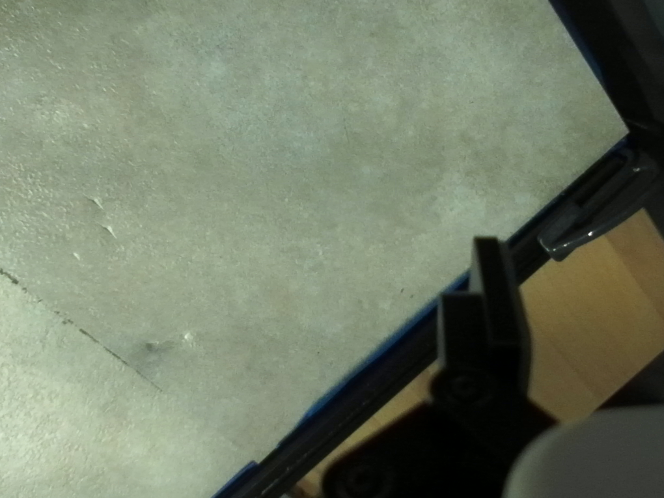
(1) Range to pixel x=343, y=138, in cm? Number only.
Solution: 37.4
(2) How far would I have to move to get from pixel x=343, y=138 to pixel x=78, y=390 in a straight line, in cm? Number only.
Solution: 20.0
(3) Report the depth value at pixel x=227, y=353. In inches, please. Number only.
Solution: 16.0
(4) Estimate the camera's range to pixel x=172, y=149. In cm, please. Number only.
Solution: 36.0
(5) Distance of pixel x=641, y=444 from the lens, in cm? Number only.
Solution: 7.3
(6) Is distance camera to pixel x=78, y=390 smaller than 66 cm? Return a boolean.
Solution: true
